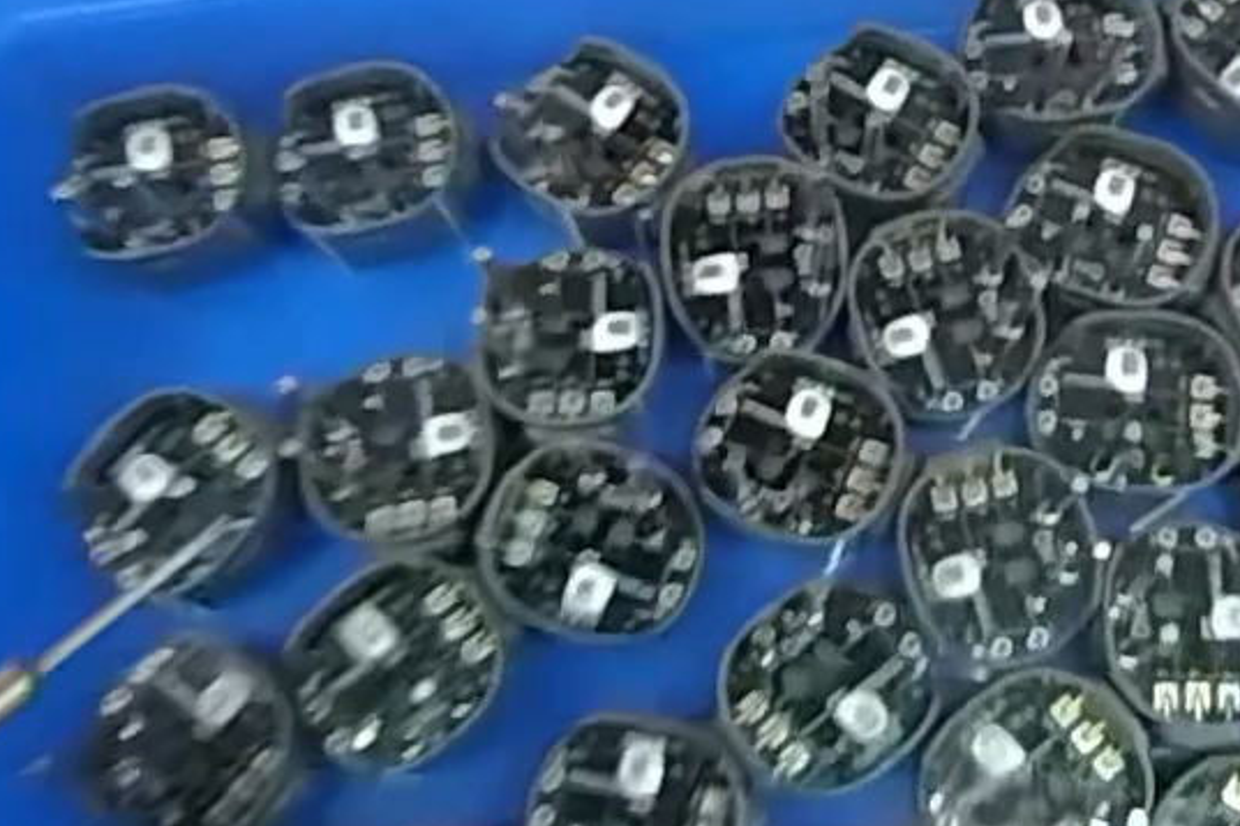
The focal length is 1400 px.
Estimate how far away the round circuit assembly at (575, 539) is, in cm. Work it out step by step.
Endpoints: (473, 542), (706, 542)
Actual span ~ 3.0 cm
Span in the image = 706 - 473 = 233 px
Distance from the camera = focal length * actual span / span in the image = 1400 * 3.0 / 233 = 18.0 cm
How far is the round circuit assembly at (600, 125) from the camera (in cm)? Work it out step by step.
Endpoints: (499, 93), (656, 206)
Actual span ~ 2.7 cm
Span in the image = sqrt((656 - 499)**2 + (206 - 93)**2) = 193 px
Distance from the camera = focal length * actual span / span in the image = 1400 * 2.7 / 193 = 19.6 cm
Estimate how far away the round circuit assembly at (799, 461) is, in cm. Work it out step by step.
Endpoints: (689, 446), (907, 446)
Actual span ~ 2.9 cm
Span in the image = 907 - 689 = 218 px
Distance from the camera = focal length * actual span / span in the image = 1400 * 2.9 / 218 = 18.6 cm
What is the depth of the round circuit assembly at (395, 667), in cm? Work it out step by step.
Endpoints: (305, 730), (492, 605)
Actual span ~ 2.9 cm
Span in the image = sqrt((492 - 305)**2 + (730 - 605)**2) = 225 px
Distance from the camera = focal length * actual span / span in the image = 1400 * 2.9 / 225 = 18.0 cm
